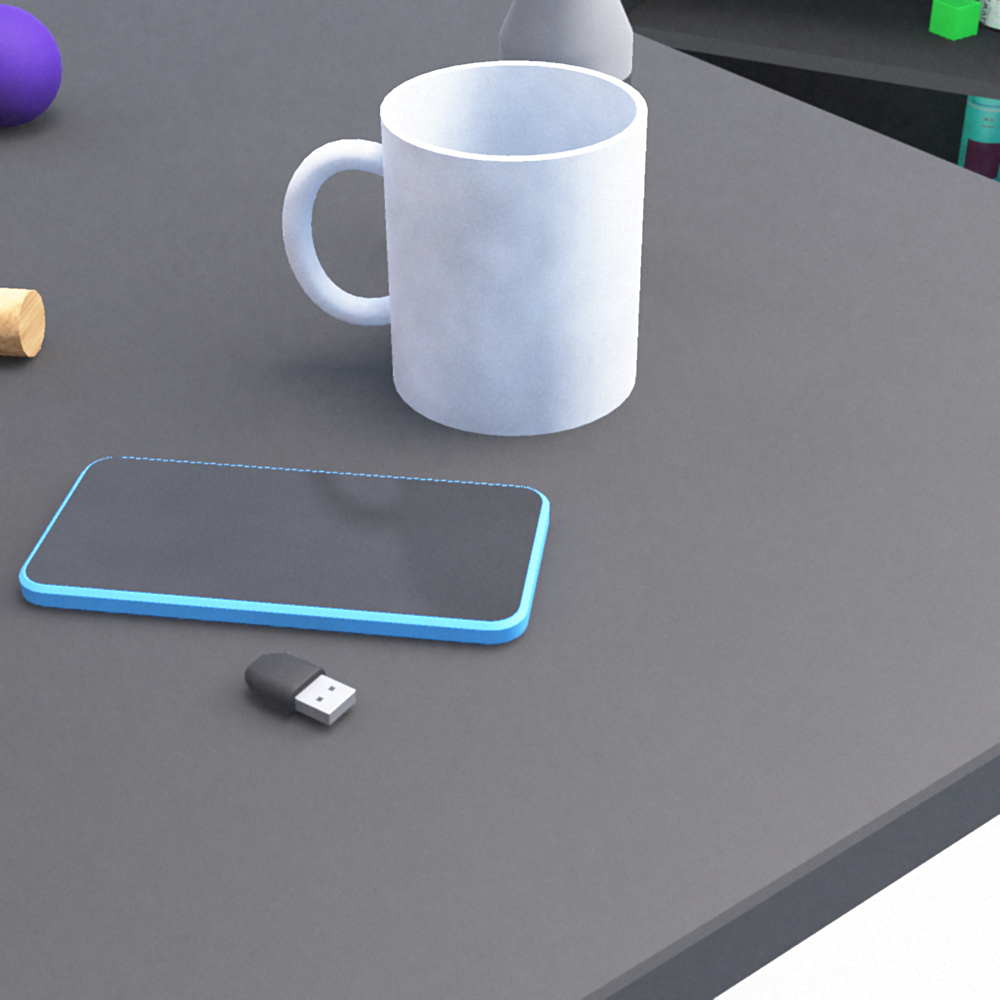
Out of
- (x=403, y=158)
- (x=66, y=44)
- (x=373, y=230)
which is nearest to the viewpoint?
(x=403, y=158)

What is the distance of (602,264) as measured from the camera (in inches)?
22.39

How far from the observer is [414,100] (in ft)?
1.96

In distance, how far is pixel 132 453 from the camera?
1.922ft

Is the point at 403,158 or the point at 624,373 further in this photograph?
the point at 624,373

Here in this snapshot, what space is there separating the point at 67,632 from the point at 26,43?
0.40 meters

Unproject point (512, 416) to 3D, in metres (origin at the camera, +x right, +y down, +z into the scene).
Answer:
(0.004, -0.029, 0.589)

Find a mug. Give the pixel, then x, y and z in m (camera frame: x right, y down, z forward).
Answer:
(498, 243), at (0.000, -0.083, 0.553)

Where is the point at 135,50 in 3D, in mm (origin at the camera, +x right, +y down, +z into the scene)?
(-195, -240, 918)

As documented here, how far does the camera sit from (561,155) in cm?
54.0

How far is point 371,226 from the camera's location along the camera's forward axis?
28.90 inches

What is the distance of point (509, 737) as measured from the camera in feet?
1.53

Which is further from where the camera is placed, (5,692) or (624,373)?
(624,373)

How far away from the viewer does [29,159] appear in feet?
2.61

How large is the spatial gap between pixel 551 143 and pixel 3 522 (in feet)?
0.77

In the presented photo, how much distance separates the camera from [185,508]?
1.783 feet

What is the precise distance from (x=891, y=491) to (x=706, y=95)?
35.6cm

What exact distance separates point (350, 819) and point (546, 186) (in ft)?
0.70
